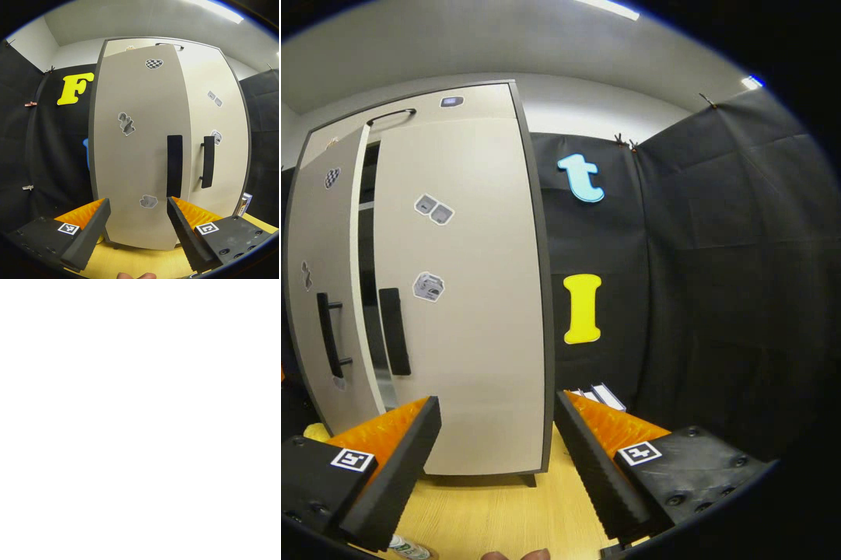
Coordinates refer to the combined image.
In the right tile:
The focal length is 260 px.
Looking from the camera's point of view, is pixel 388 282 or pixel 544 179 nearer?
pixel 388 282

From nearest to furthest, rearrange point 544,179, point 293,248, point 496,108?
point 293,248 < point 496,108 < point 544,179

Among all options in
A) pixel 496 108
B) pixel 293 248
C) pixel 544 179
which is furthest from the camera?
pixel 544 179

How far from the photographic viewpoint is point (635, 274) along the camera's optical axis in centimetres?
120.8

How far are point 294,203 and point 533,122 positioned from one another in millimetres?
1316

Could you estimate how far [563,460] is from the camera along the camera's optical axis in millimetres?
568

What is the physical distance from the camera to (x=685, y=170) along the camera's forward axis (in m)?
0.950

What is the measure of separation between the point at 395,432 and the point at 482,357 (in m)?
0.285

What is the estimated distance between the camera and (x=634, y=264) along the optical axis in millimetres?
1206

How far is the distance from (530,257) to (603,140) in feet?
4.257

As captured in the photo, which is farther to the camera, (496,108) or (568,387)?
(568,387)

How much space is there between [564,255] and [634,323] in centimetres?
51.2

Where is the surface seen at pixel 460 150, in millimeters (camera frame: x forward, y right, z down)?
(340, -150, -246)

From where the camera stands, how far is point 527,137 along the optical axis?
0.385 metres

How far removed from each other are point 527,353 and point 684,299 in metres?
0.888

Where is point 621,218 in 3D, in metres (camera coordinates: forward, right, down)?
(1.203, 0.316, -0.343)

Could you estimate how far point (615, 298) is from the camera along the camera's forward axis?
1171 mm

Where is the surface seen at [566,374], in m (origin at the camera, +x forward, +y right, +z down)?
(1.100, 0.048, 0.490)

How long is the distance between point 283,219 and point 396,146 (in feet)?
3.131

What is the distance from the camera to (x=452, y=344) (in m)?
0.334

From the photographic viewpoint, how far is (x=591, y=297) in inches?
44.72

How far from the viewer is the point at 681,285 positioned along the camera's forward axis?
1039 millimetres
